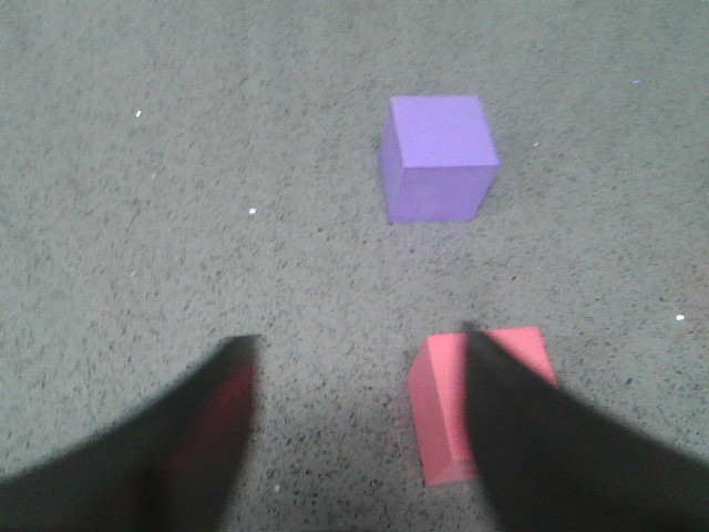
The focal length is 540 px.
In terms of distance to the camera, which is greater: the point at [212, 249] or the point at [651, 166]?

The point at [651, 166].

The point at [496, 50] or the point at [206, 215]: which one is farther away from the camera?

The point at [496, 50].

Depth of the point at [561, 151] from the viewer? A rough figure will do.

434 millimeters.

Could you tell me how far apart the point at [496, 50] and the point at [206, 215] really are? A rough figure will do.

304 millimeters.

How much greater is the camera distance to the point at [589, 73] than to the point at [381, 279]? A rough figure will do.

136 millimeters.

